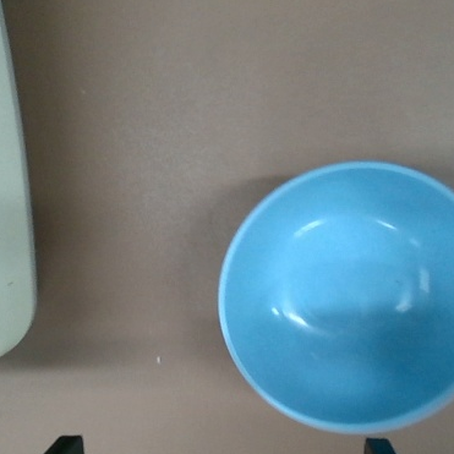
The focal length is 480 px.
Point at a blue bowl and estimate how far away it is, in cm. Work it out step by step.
Pixel: (362, 275)
Edge pixels: (360, 162), (360, 432)
Apparent span = 432 - 162 = 270 px
Actual span ≈ 13.5 cm
Depth = focal length * actual span / apparent span = 480 * 13.5 / 270 = 24.0 cm
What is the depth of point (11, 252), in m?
0.240
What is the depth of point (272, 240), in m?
0.252
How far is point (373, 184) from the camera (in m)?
0.236
